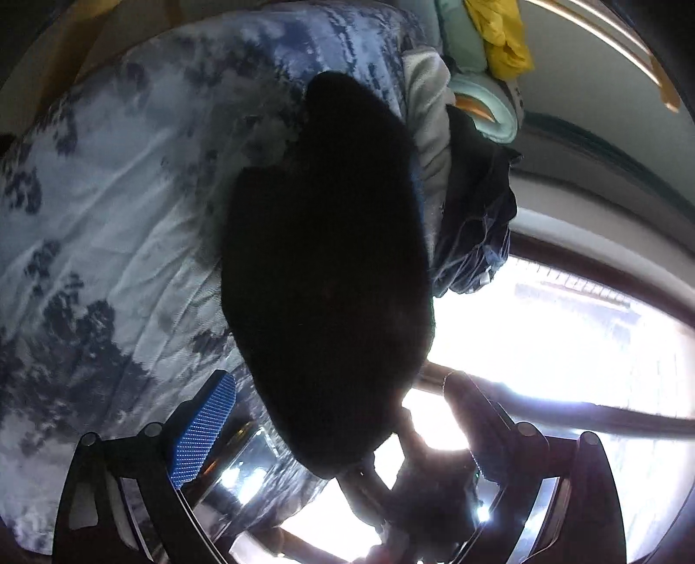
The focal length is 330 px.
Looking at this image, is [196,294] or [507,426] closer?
[507,426]

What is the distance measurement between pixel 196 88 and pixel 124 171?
1.50 inches

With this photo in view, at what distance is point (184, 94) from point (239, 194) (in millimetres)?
52

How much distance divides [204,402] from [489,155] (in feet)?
1.125

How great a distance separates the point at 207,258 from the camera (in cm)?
11.4

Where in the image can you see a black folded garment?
(329, 269)

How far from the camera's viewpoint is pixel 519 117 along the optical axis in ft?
1.016

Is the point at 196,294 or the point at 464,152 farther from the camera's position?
the point at 464,152

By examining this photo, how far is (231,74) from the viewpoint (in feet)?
0.272

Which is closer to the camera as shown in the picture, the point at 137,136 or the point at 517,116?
the point at 137,136

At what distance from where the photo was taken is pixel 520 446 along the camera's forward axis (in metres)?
0.061

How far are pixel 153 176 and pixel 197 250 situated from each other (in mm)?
38

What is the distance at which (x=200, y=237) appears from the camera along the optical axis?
10.6 centimetres

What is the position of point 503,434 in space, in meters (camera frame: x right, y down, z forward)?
(0.042, 0.036, 0.066)

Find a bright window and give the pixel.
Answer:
[564,347]

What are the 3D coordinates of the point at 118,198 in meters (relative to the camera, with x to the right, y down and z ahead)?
(-0.067, -0.030, 0.065)

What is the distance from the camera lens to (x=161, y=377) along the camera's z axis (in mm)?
105

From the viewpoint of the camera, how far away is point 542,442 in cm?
6.1

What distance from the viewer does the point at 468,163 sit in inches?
11.26

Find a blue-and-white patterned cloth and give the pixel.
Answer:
[108,208]
